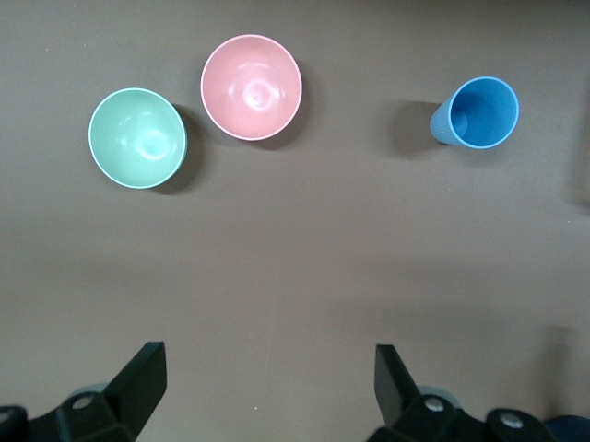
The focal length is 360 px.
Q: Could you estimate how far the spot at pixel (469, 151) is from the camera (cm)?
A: Roughly 52.8 cm
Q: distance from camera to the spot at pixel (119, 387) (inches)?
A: Roughly 4.5 in
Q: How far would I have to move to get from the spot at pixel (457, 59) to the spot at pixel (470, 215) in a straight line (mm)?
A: Roughly 228 mm
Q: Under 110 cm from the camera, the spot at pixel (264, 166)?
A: Yes
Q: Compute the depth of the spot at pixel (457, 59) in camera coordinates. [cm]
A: Roughly 50.9 cm
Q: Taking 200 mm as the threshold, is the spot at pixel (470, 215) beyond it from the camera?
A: Yes
